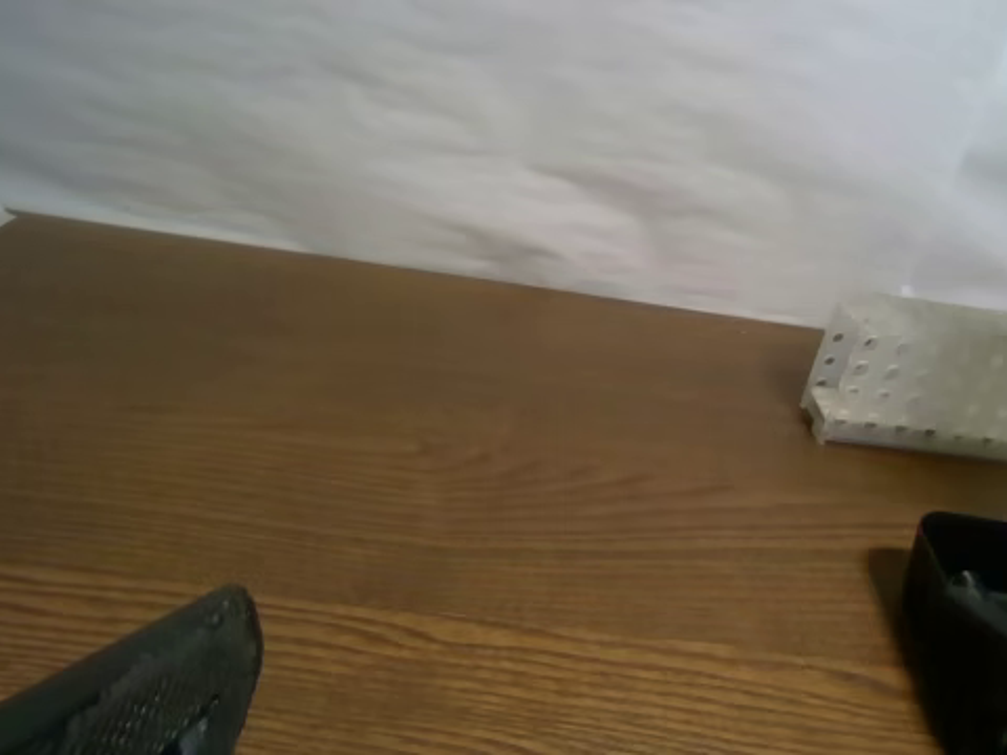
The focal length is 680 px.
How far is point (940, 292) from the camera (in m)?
0.628
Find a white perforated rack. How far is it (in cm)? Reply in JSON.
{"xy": [938, 378], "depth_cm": 45.8}
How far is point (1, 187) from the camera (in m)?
0.615
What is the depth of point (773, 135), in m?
0.566
